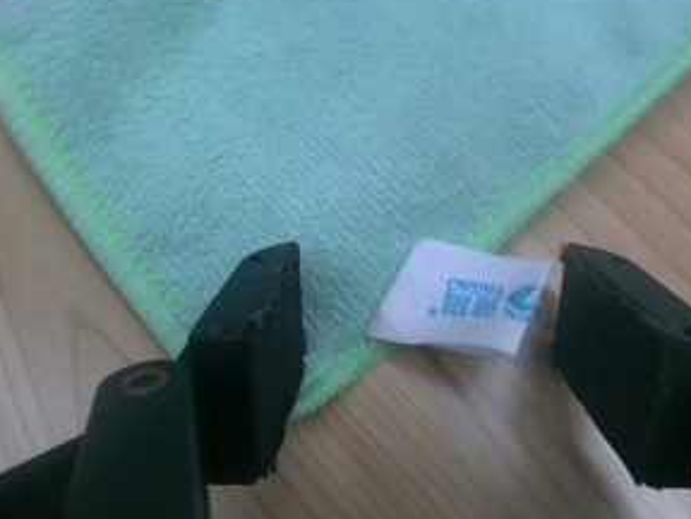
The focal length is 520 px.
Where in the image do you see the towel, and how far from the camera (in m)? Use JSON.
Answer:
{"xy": [274, 97], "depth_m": 0.118}

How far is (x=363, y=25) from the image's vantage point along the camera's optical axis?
12.5 cm

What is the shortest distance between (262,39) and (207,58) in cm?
1.4

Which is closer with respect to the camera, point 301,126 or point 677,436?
point 677,436

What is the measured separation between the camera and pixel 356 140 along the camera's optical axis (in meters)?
0.109

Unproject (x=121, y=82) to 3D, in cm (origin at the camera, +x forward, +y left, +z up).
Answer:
(12.2, 5.1, 4.0)

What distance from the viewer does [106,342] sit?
0.384 ft

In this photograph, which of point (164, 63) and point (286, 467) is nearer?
point (286, 467)

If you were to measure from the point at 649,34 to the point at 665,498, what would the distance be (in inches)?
4.23

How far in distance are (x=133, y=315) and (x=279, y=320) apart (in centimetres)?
4.5

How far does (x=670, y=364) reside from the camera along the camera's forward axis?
61mm

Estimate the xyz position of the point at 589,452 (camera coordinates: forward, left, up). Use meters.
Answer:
(0.098, -0.047, -0.038)

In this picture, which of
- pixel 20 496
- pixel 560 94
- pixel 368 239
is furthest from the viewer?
pixel 560 94

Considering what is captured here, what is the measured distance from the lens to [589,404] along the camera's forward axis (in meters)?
0.079

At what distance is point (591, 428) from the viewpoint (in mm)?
99

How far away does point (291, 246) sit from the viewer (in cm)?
9.3

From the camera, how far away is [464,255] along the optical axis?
9.2 cm

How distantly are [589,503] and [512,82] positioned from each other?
0.087 metres
